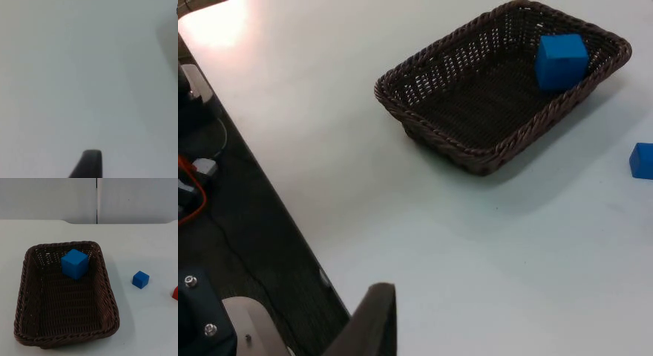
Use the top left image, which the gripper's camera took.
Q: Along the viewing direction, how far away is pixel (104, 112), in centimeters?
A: 47.5 cm
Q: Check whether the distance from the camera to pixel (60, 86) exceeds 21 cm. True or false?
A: true
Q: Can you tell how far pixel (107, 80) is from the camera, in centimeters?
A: 51.1 cm
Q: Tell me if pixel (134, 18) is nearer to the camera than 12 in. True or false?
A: false
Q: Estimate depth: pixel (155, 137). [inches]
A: 17.5 in
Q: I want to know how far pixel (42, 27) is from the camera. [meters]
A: 0.594 m
